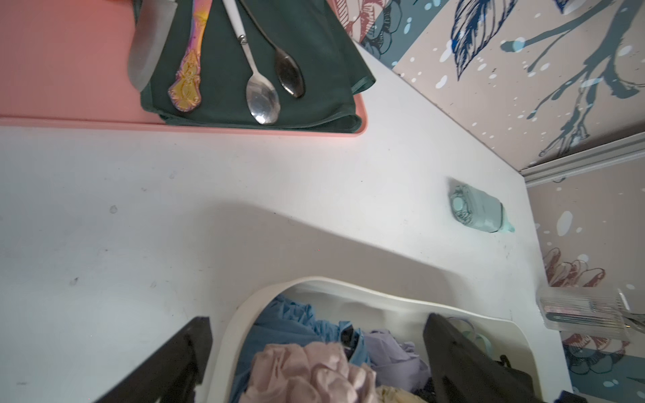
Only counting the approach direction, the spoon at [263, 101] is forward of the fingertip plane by 20.1 cm.
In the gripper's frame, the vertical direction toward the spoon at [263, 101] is up.
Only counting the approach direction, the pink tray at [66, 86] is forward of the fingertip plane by 12.3 cm.
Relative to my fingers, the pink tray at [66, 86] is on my left.
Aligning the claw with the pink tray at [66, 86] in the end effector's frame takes 18.9 cm to the left and 8.1 cm up.
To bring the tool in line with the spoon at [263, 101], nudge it left.
